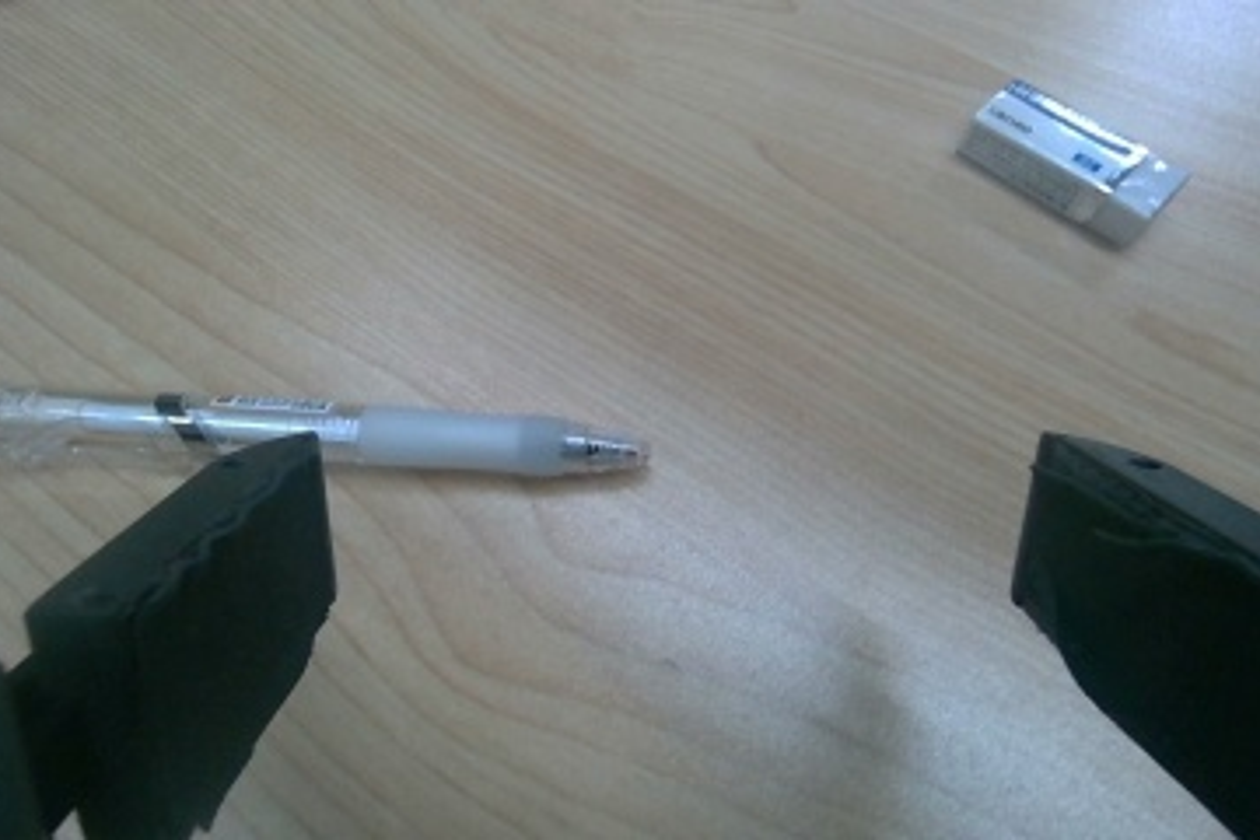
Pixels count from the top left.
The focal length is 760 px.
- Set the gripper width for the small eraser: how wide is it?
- 2.0 centimetres
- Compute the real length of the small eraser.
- 4.3 centimetres
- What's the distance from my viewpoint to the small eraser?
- 16.5 centimetres
